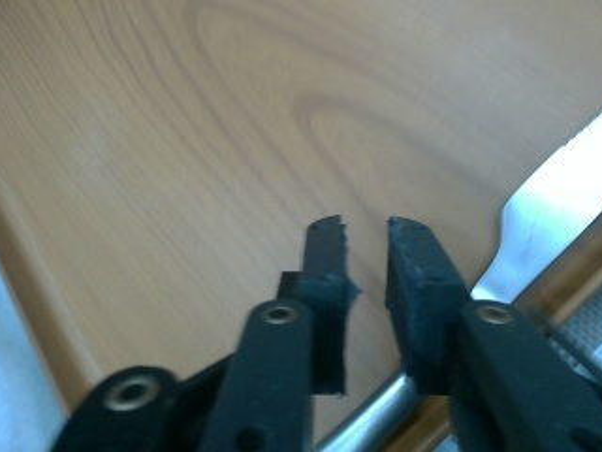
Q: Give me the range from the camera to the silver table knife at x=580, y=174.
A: Somewhere near 4 inches.
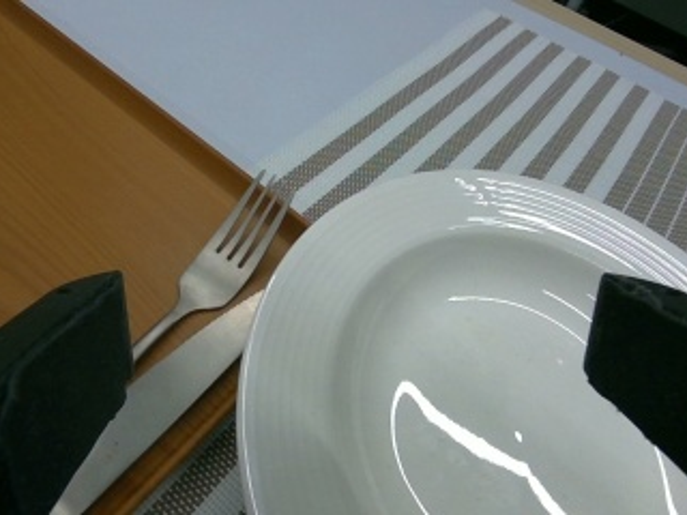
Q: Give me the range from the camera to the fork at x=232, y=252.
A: Somewhere near 8 inches.
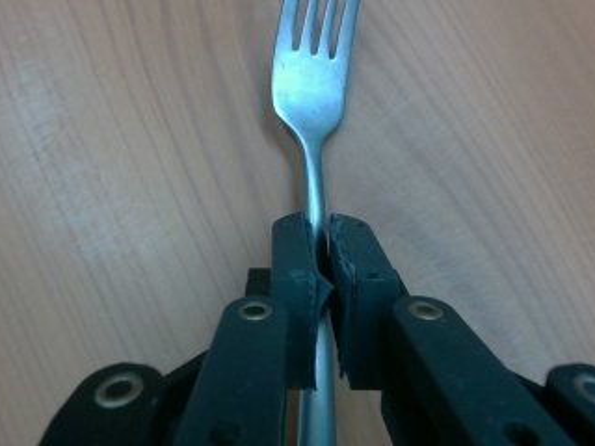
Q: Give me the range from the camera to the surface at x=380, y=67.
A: Somewhere near 5 inches.
